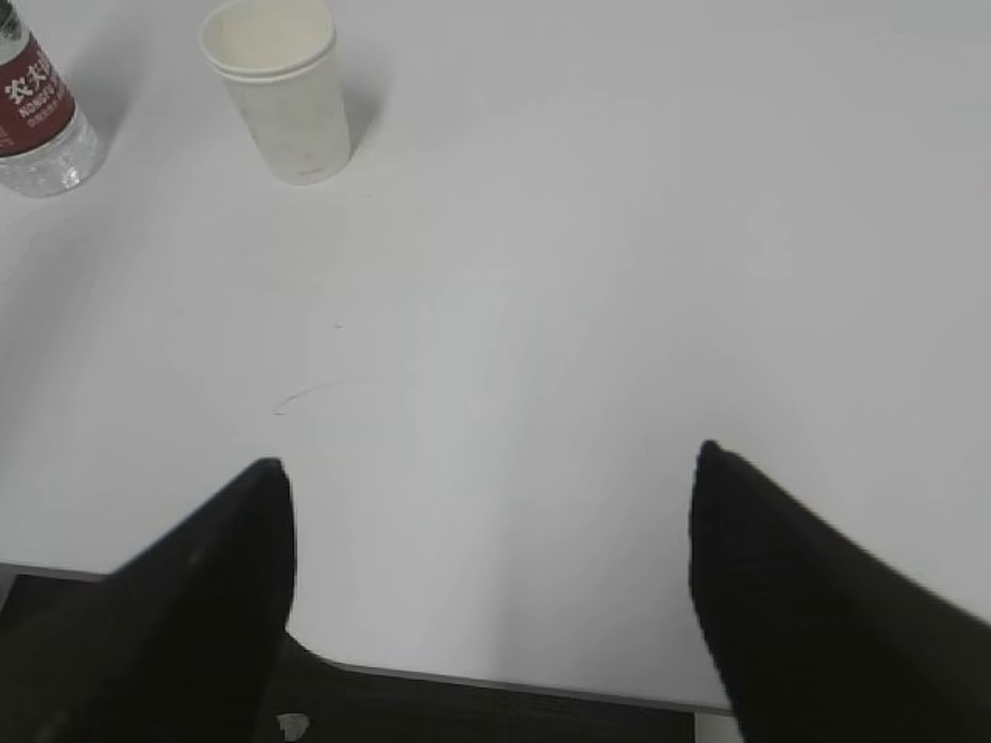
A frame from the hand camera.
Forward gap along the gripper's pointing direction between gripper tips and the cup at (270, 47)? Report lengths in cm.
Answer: Still 38.2 cm.
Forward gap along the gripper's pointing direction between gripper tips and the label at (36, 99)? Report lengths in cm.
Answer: Still 35.9 cm.
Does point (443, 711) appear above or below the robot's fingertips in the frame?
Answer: In the frame, point (443, 711) is below the robot's fingertips.
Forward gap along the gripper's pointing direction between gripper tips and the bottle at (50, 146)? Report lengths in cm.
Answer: Still 36.8 cm.
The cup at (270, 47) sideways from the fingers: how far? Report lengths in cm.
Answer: From here, 12.2 cm to the left.
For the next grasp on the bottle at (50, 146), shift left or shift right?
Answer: My answer: left.
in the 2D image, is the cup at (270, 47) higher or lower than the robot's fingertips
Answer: In the 2D image, the cup at (270, 47) appears higher than the robot's fingertips.
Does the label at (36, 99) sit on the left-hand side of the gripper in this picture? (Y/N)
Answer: Y
